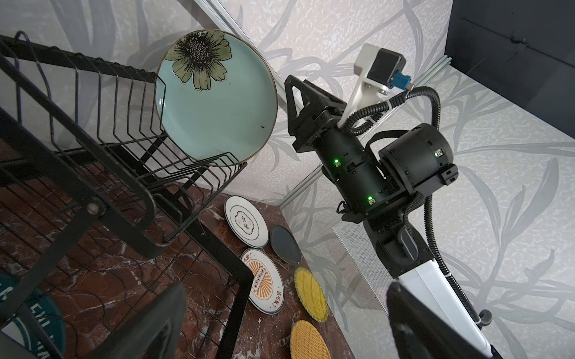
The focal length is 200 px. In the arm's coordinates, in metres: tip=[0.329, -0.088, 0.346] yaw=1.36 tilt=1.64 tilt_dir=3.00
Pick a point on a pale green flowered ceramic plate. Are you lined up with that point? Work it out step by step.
Pale green flowered ceramic plate: at (215, 92)
Going straight down, the gripper lands: below the image
Gap right in the image ≈ -0.144 m
Gap up in the image ≈ 0.296 m
Image right, in the arm's axes = (cos(yaw), sin(yaw)) = (cos(1.36), sin(1.36)) = (0.209, 0.978)
Image up, in the arm's axes = (-sin(yaw), cos(yaw)) = (-0.978, 0.209)
Move = gap right × image right + gap up × image up = -0.144 × (0.209, 0.978) + 0.296 × (-0.978, 0.209) = (-0.320, -0.079) m
New position = tip + move = (0.329, -0.088) + (-0.320, -0.079) = (0.009, -0.167) m
Distance to move = √((-0.320)² + (-0.079)²) = 0.330 m
Lined up (within 0.02 m)? 0.330 ≥ 0.02, so no
